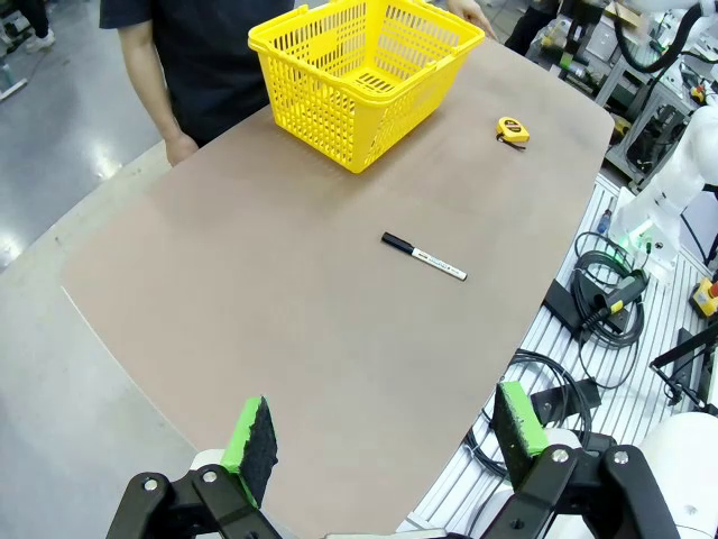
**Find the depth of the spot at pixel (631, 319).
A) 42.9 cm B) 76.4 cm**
B) 76.4 cm

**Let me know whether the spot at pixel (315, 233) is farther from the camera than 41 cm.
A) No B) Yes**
B) Yes

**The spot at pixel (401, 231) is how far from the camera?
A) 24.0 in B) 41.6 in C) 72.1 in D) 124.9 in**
A) 24.0 in

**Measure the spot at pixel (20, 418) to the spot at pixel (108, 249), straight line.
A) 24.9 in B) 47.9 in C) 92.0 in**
B) 47.9 in

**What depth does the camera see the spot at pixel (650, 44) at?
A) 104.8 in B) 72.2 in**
B) 72.2 in

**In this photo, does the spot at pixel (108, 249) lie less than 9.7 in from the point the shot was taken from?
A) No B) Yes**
A) No

